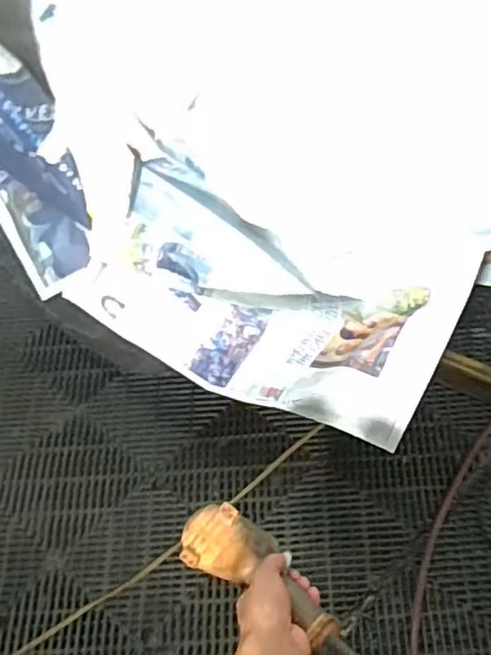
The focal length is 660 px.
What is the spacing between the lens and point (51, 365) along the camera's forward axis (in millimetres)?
1279

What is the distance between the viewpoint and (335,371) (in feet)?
2.853

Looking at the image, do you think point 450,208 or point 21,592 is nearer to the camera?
point 450,208

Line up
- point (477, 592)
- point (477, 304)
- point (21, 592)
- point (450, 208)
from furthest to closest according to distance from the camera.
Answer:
point (477, 304) > point (21, 592) > point (477, 592) > point (450, 208)

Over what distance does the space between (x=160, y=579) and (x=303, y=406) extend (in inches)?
14.17

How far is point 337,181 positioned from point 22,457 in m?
0.721

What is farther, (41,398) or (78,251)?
(41,398)

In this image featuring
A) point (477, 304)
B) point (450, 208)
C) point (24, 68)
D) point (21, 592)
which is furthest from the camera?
point (477, 304)

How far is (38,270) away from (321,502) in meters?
0.532

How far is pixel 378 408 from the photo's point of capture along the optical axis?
878 millimetres

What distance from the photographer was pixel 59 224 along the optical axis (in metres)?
0.794

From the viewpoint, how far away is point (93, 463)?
113.4 cm

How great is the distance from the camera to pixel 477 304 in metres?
1.214

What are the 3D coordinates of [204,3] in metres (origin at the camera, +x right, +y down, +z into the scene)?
(-0.030, -0.271, 0.645)

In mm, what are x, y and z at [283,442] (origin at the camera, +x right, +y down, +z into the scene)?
(66, 199, 1106)

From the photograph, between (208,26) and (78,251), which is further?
(78,251)

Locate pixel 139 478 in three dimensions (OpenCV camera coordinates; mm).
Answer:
(-176, 258, 1103)

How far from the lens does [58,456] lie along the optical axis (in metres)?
1.149

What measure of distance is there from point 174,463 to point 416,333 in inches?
18.95

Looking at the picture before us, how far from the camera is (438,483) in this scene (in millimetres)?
1014

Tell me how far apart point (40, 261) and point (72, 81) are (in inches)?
9.26

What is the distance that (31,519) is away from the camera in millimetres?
1076

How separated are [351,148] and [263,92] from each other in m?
0.111
